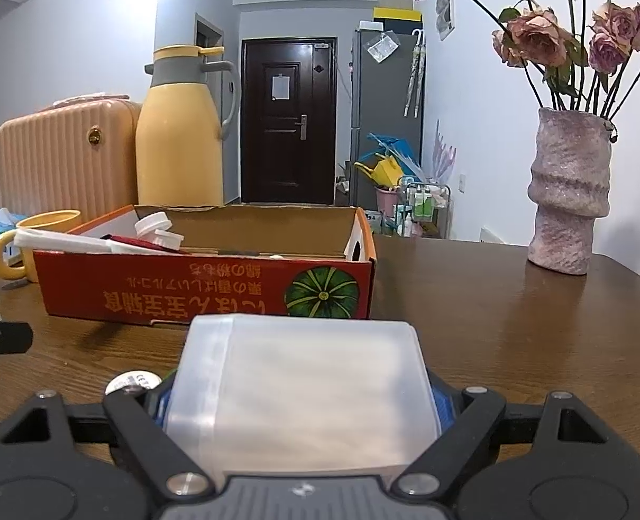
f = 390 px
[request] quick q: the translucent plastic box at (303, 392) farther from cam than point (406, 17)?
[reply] no
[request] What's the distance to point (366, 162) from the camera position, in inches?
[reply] about 113.5in
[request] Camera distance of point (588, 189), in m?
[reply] about 0.458m
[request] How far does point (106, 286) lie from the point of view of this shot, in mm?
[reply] about 317mm
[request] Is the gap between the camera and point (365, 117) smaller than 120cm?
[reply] no
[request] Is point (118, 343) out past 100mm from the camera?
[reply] yes
